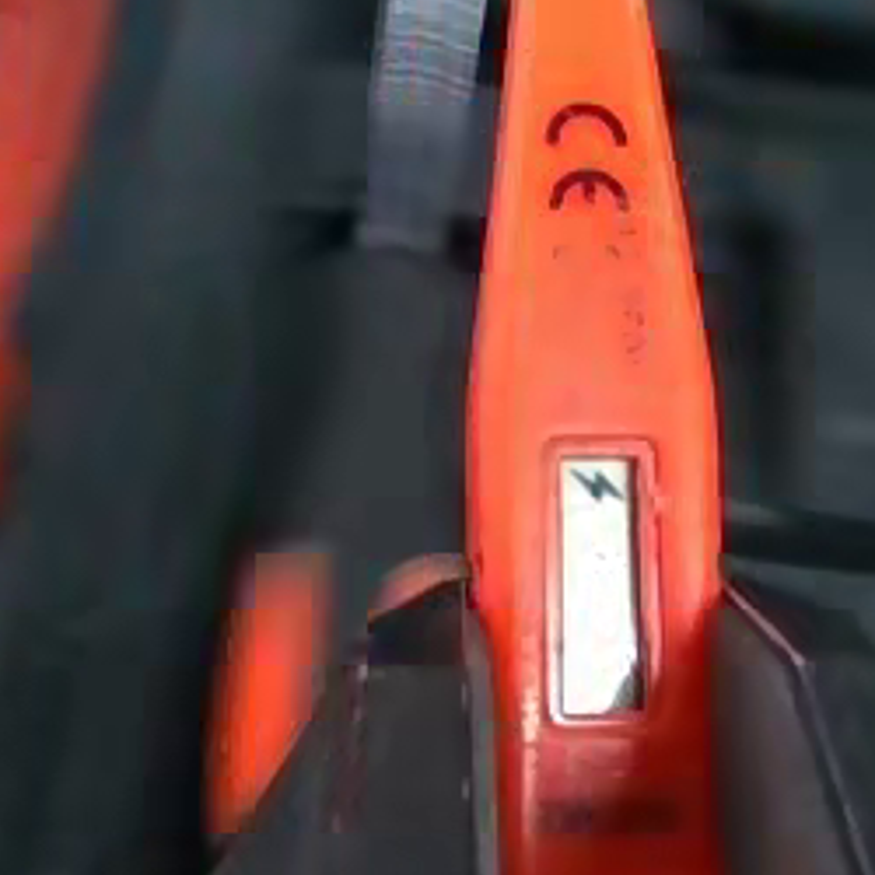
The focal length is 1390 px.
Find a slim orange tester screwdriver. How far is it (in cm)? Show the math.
Location: (586, 519)
Opposite edges: (469, 495), (717, 488)
Size in the image = sqrt((717 - 469)**2 + (495 - 488)**2) = 248 px
Physical size ~ 1.7 cm
Depth = focal length * physical size / size in the image = 1390 * 1.7 / 248 = 9.5 cm
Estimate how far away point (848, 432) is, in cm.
15.8
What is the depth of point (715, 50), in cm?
18.5
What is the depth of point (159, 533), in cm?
14.5
